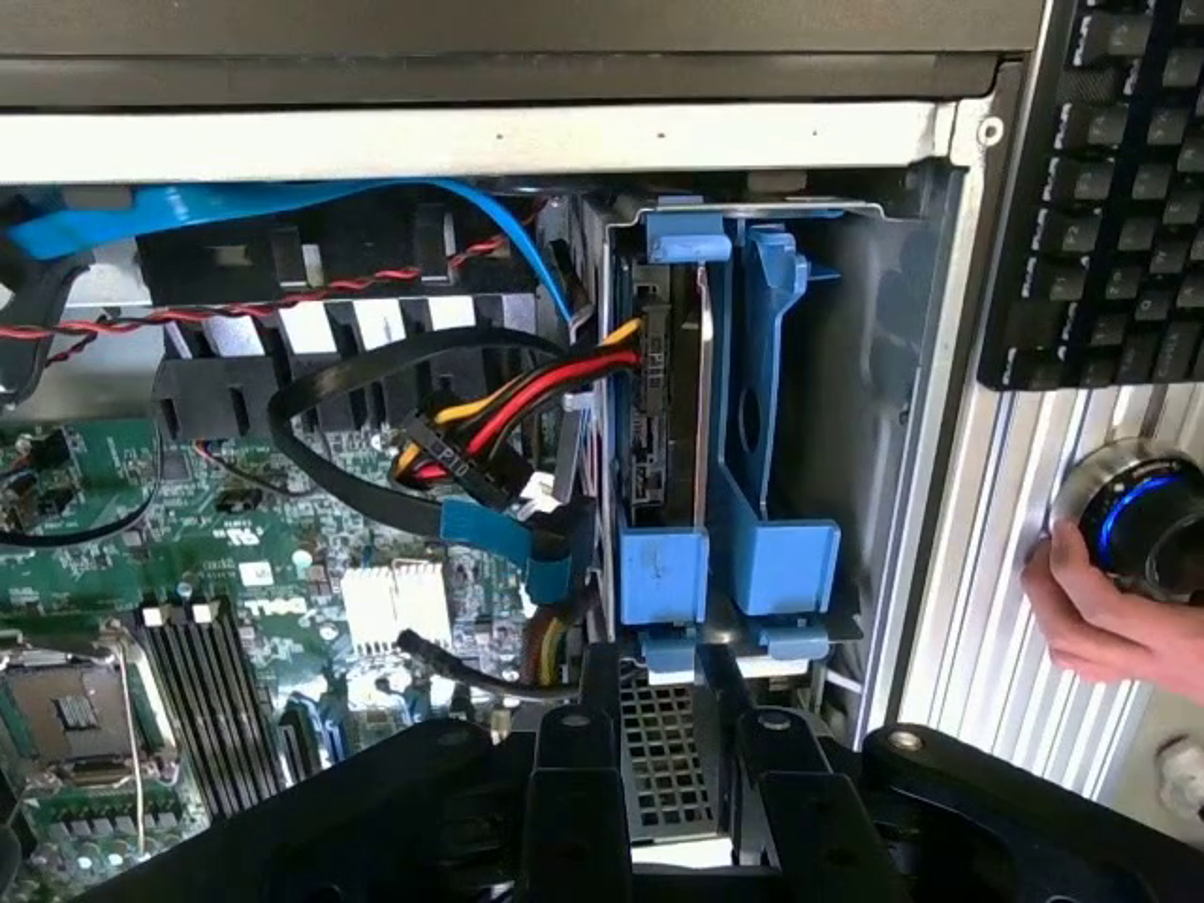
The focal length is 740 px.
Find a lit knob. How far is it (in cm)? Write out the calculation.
Pixel: (1154, 514)
Opposite edges: (1126, 439), (1126, 589)
Span in the image = 589 - 439 = 150 px
Actual span ≈ 7.5 cm
Depth = focal length · actual span / span in the image = 740 · 7.5 / 150 = 37.0 cm
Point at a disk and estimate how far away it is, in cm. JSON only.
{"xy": [685, 433], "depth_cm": 17.6}
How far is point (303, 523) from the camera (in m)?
0.322
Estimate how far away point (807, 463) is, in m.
0.228
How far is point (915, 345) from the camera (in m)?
0.171
